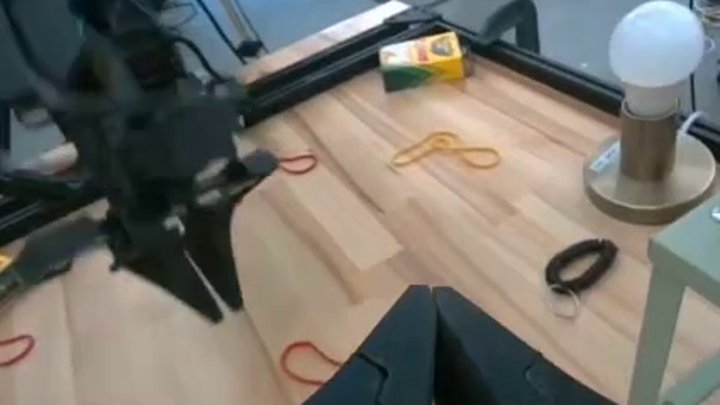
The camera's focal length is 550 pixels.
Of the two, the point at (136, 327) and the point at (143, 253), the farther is the point at (136, 327).
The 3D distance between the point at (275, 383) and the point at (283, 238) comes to 153 mm.
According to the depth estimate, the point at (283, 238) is 504 mm from the camera.
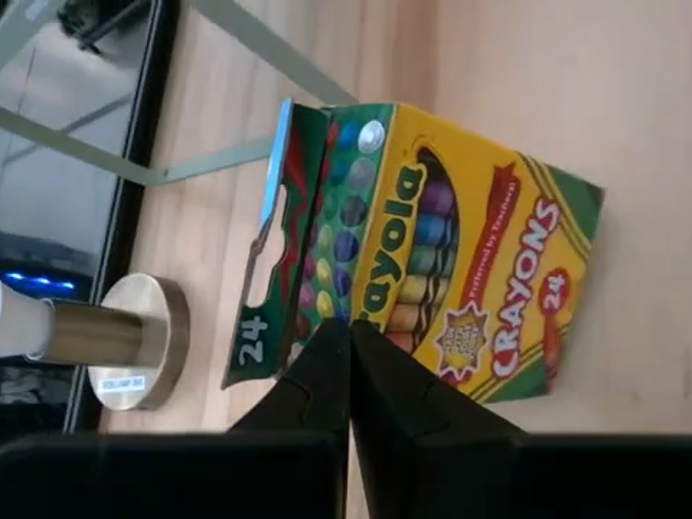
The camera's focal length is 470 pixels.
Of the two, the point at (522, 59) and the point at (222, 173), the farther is the point at (222, 173).
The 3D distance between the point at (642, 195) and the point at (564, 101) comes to 49 mm.
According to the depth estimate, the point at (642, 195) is 166 mm from the camera.
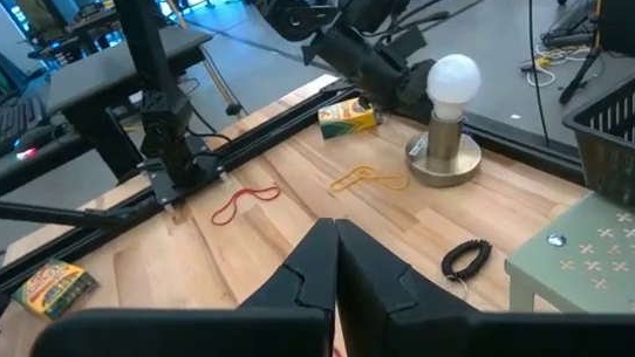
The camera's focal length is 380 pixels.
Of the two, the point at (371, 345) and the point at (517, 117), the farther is the point at (517, 117).
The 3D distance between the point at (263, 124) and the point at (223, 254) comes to 329 mm.
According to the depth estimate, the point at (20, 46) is 3849 mm from the camera.
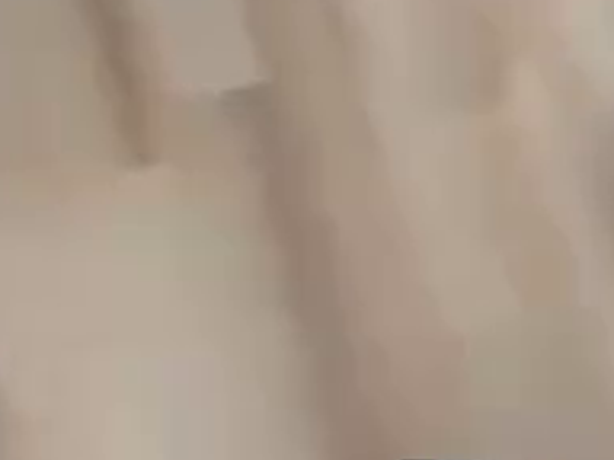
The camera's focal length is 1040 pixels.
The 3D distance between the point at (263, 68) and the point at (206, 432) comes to 156 mm.
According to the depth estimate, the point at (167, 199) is 417 mm from the camera.
